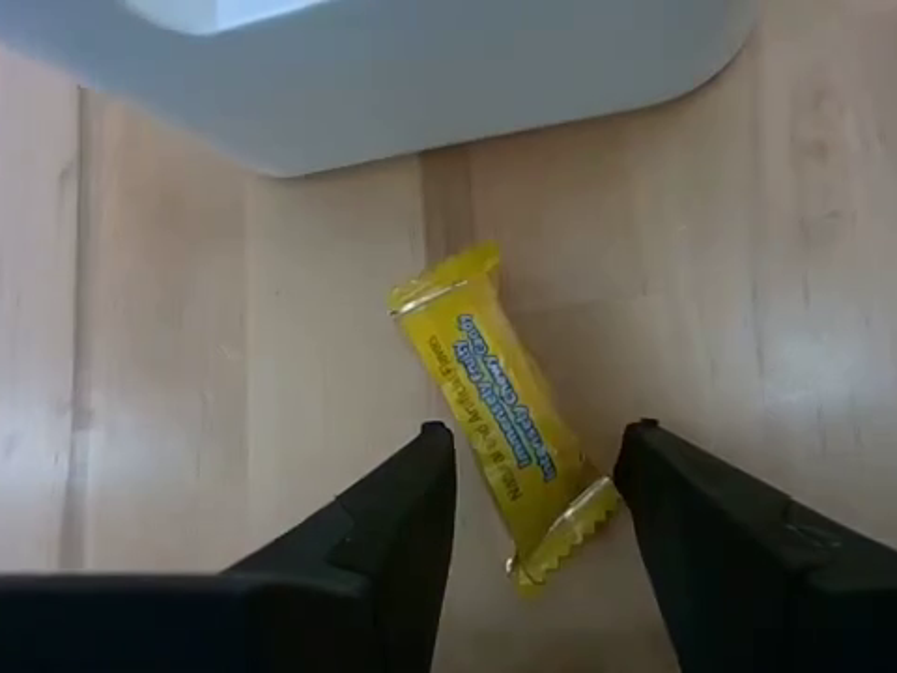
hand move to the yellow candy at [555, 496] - 0.2 cm right; 0.6 cm down; 0.7 cm back
